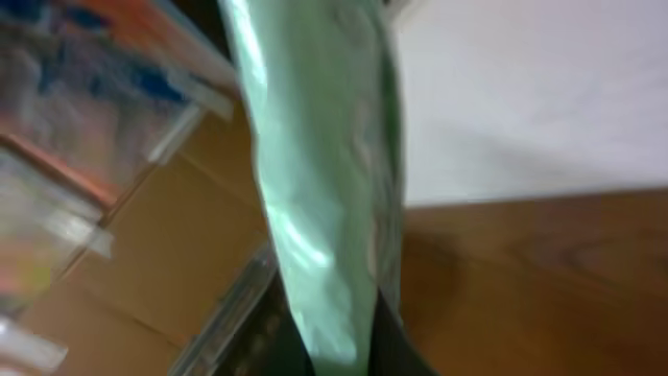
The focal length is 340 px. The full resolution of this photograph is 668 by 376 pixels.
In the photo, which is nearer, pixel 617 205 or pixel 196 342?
pixel 617 205

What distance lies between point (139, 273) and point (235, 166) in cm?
34.9

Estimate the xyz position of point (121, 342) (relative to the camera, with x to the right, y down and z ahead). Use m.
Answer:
(-0.492, 0.365, 0.787)

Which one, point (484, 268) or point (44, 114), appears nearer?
point (484, 268)

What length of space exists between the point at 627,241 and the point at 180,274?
0.863 meters

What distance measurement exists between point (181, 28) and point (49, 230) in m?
0.596

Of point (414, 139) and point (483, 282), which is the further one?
point (414, 139)

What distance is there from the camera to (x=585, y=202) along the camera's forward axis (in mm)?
456

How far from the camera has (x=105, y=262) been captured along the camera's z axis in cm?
80.2

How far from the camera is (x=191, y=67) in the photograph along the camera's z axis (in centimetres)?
90.1

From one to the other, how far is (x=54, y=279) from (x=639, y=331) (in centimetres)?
103.5

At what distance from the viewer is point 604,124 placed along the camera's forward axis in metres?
0.371

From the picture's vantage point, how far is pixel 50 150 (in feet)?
2.589

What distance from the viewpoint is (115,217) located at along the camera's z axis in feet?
2.682

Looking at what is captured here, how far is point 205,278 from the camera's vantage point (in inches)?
33.68

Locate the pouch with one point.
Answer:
[317, 179]

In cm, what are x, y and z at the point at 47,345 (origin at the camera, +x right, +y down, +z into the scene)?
(-63.1, 35.3, 74.7)

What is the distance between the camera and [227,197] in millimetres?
890
